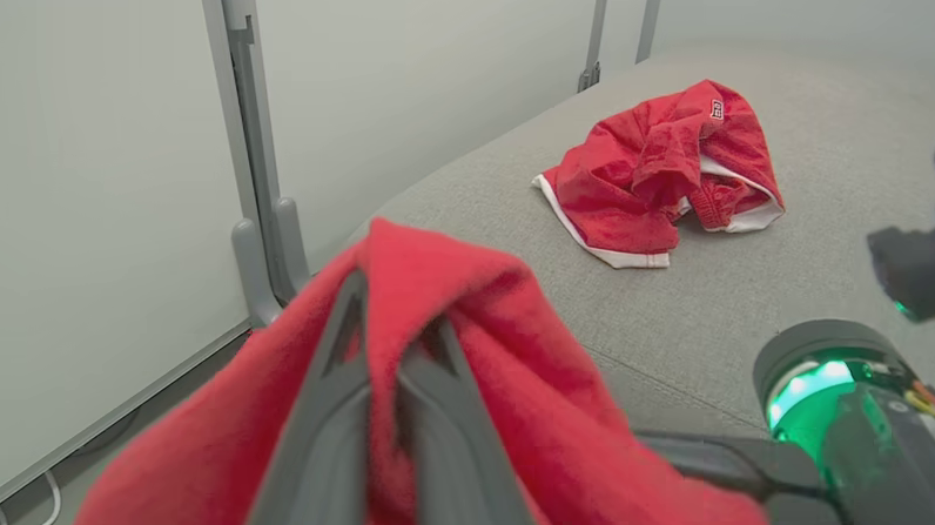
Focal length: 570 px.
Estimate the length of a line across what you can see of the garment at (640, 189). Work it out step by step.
Physical span: about 18.0 cm
Edge pixels: (561, 221), (765, 141)
Span in pixels = sqrt((765 - 561)^2 + (221 - 141)^2) = 219 px
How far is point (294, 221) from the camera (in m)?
0.888
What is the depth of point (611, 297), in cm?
45.3
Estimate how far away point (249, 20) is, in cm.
71.3
